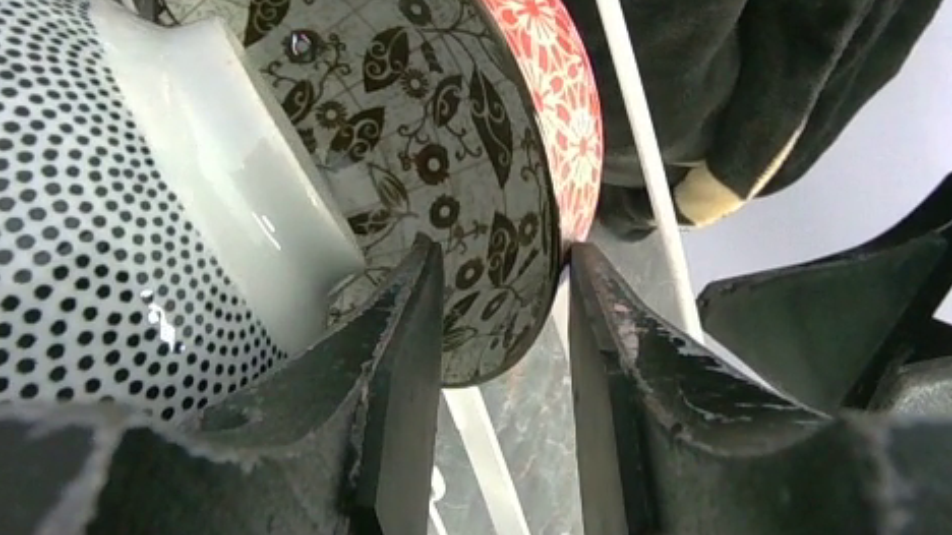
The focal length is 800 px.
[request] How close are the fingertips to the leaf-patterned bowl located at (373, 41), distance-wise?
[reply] 69mm
